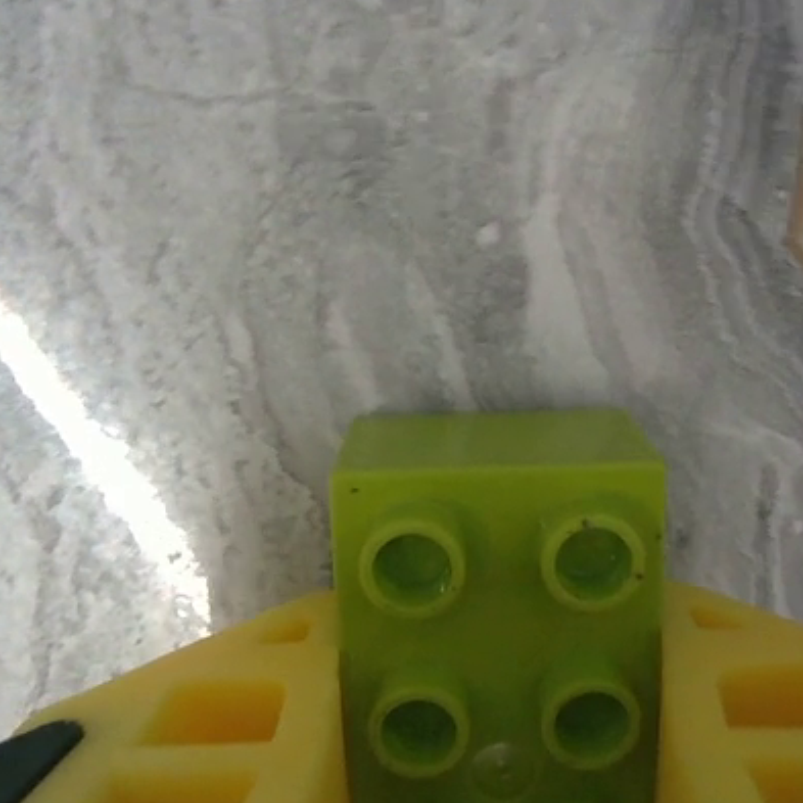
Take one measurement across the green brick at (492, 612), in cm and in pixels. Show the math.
True span ≈ 3.0 cm
Opposite edges: (340, 612), (658, 612)
Span in pixels = 658 − 340 = 318 px
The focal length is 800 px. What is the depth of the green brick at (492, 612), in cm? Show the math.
Depth = focal length × true span ÷ span in pixels = 800 × 3.0 ÷ 318 = 7.5 cm
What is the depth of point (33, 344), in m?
0.09
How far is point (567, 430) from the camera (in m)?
0.09
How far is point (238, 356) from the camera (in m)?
0.09
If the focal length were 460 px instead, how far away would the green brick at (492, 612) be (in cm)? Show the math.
Depth = focal length × true span ÷ span in pixels = 460 × 3.0 ÷ 318 = 4.3 cm
